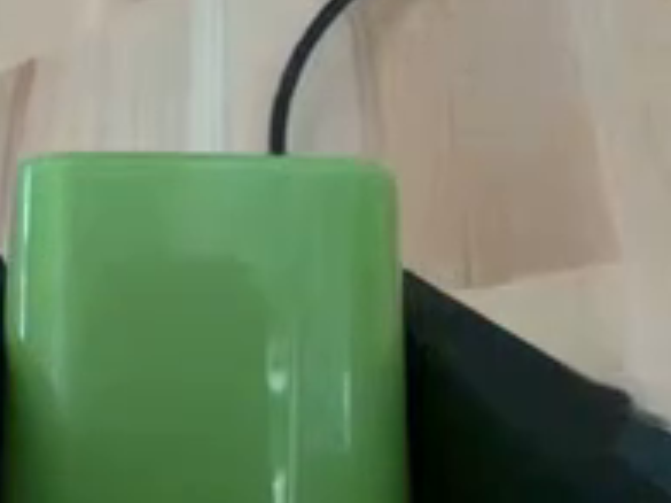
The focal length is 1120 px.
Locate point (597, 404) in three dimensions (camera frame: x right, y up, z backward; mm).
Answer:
(17, -10, -82)

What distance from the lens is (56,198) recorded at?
85 mm

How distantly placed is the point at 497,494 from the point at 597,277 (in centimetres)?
16.2

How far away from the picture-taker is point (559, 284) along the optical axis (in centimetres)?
23.8

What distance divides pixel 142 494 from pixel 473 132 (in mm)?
189

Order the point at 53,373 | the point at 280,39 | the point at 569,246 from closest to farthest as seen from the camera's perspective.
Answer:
the point at 53,373 → the point at 569,246 → the point at 280,39

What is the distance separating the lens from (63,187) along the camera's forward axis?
8.5cm

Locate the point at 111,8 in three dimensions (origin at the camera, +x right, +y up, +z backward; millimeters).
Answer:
(-70, 76, -342)

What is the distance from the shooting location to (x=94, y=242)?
0.085 metres

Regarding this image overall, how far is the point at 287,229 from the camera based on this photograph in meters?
0.087

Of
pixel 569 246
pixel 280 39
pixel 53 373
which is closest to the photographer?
pixel 53 373

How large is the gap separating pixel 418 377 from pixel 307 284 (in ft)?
0.036

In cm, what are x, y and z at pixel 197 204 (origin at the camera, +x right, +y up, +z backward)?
(-1.1, 0.4, -8.6)

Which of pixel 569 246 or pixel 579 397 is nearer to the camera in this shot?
pixel 579 397

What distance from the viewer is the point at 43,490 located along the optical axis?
0.266 ft

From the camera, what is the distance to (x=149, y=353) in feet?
0.274

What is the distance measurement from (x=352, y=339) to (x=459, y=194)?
0.173 m

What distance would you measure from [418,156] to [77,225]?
0.608 feet

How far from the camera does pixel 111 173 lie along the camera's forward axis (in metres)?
0.086

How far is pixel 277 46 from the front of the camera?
300 millimetres

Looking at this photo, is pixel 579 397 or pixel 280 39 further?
pixel 280 39
